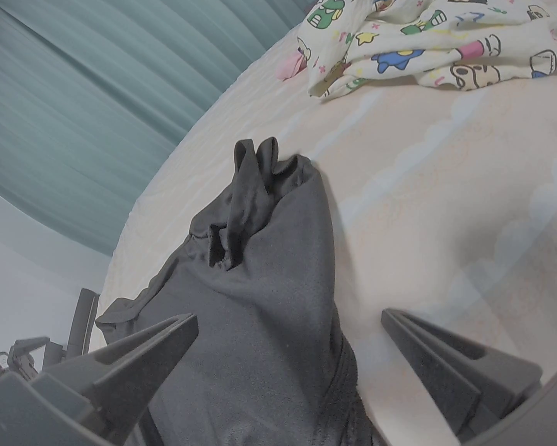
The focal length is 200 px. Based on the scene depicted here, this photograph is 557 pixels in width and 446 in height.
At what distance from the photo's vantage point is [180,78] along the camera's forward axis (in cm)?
104.2

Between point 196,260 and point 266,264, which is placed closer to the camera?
point 266,264

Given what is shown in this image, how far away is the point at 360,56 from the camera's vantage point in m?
0.141

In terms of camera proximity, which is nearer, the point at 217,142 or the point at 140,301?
the point at 140,301

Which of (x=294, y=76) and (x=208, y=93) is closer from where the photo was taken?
(x=294, y=76)

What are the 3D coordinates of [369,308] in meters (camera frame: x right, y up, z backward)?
(0.046, -0.043, -0.091)

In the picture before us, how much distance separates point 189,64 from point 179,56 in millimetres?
85

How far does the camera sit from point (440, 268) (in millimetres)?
77

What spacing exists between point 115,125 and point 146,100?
309 mm

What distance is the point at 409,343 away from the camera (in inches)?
2.46

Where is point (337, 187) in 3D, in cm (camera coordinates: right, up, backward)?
(4.3, 2.5, -13.9)

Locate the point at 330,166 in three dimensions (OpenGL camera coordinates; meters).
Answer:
(0.041, 0.045, -0.153)

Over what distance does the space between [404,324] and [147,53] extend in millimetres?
1604

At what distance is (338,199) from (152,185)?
42.82 inches

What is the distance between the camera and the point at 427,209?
0.091 metres

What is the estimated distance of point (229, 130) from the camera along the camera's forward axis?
408 millimetres

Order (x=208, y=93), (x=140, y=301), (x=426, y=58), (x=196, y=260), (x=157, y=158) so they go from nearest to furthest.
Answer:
(x=426, y=58), (x=196, y=260), (x=140, y=301), (x=208, y=93), (x=157, y=158)

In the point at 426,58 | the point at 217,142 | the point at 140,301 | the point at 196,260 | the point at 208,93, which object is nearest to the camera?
the point at 426,58

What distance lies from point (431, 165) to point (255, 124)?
0.285m

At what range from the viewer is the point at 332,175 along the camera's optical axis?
0.148 meters

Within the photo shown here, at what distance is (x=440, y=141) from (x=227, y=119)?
490 millimetres

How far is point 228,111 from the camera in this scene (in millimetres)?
520

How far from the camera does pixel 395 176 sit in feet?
0.367
